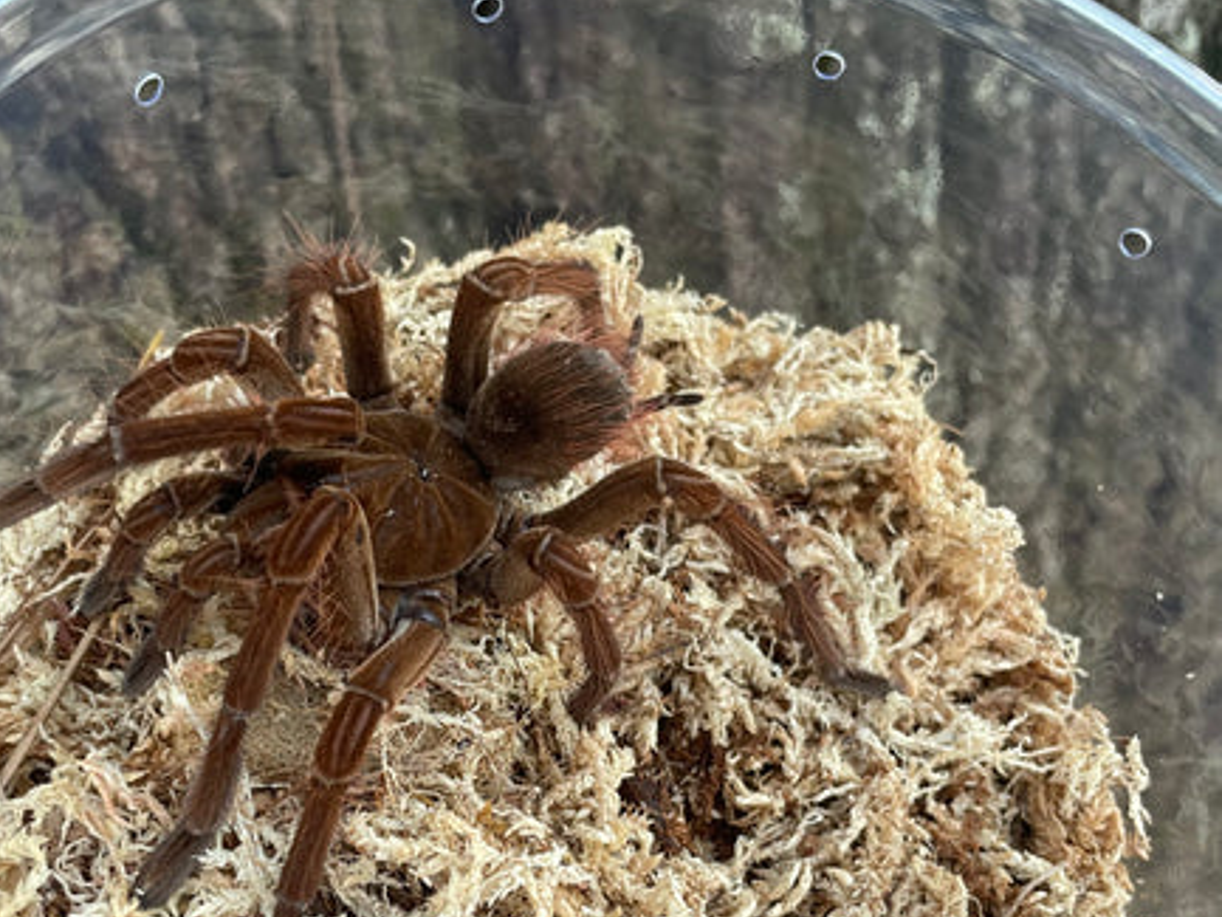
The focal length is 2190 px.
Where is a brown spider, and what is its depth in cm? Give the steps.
Position in the image: (379, 534)
Edge pixels: (142, 898), (599, 289)
Size in pixels = sqrt((599 - 142)**2 + (898 - 289)**2) = 761 px
Actual size ~ 9.3 cm
Depth = focal length * actual size / size in pixels = 2190 * 9.3 / 761 = 26.8 cm
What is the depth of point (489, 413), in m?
0.275
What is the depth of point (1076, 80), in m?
0.287
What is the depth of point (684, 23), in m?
0.305
